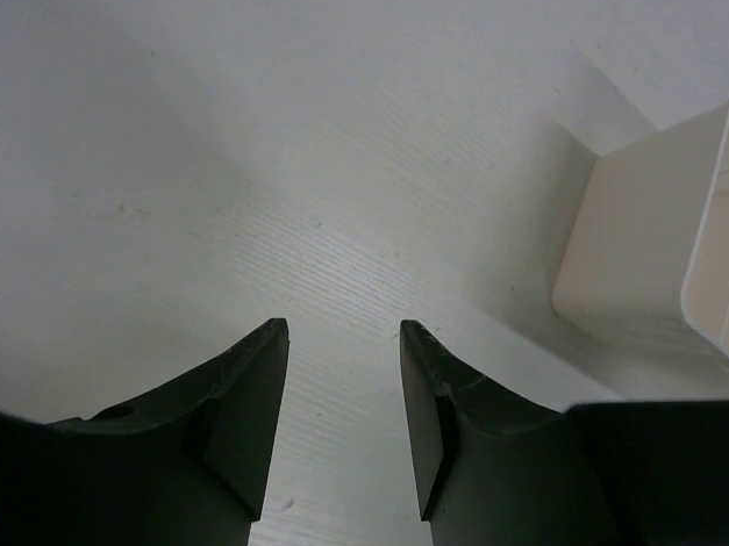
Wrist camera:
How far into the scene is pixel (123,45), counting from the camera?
About 19.7cm

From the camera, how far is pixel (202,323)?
About 20.8cm

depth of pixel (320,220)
About 23.5cm

